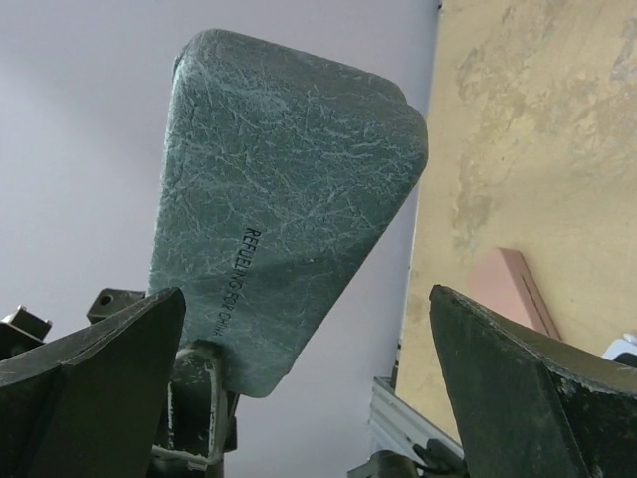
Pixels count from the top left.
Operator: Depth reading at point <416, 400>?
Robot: That's 654 mm.
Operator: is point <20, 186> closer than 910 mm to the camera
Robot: yes
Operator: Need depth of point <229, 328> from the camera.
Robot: Estimated at 164 mm.
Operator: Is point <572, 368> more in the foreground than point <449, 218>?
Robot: yes
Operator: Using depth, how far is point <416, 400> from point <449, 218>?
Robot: Roughly 279 mm in a straight line.
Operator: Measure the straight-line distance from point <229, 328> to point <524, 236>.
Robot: Roughly 419 mm.
